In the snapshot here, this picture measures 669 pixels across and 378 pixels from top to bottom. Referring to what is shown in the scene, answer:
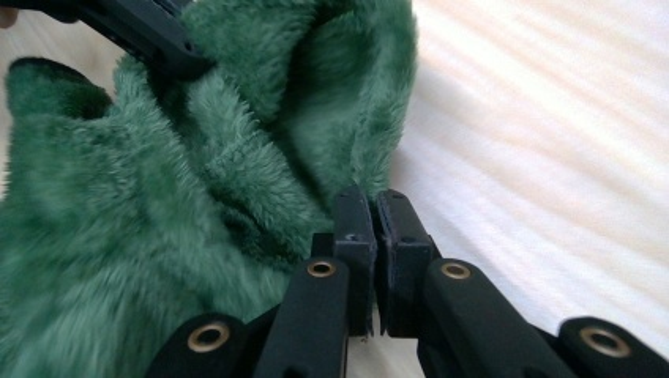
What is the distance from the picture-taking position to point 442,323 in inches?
2.37

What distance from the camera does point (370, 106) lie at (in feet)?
0.34

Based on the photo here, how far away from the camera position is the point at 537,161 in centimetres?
14.0

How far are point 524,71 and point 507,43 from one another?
19 mm

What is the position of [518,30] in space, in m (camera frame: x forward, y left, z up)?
(0.170, -0.092, 0.079)

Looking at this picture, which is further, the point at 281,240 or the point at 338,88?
the point at 338,88

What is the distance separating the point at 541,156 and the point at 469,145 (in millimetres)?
29

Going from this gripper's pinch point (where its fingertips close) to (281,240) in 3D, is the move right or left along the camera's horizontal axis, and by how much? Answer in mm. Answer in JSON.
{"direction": "left", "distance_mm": 24}

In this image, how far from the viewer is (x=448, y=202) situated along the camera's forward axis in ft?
0.45

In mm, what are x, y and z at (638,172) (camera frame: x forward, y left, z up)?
(133, -119, 6)

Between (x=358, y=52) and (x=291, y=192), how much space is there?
57mm

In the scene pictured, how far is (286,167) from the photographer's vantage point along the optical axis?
105mm

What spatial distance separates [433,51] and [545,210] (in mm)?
93

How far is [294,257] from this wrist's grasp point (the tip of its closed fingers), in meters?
0.03

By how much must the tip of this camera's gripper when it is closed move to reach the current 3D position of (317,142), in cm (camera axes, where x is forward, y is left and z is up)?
(0.9, 1.5, 2.3)

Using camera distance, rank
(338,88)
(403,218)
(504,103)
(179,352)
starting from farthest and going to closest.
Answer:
(504,103), (338,88), (403,218), (179,352)

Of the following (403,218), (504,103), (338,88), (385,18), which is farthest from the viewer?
(504,103)

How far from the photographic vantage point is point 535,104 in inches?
5.96

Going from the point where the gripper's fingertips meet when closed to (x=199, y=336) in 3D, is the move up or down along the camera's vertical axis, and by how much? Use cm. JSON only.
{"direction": "down", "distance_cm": 1.7}

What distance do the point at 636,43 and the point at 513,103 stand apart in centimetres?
6.6

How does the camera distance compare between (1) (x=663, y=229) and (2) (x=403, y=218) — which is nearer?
(2) (x=403, y=218)

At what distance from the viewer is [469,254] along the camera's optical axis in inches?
5.09

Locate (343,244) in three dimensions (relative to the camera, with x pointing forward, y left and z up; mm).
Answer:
(73, -2, -12)

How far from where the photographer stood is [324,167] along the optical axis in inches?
4.63

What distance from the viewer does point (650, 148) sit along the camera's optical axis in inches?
5.36

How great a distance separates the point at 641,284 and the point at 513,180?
0.176 feet
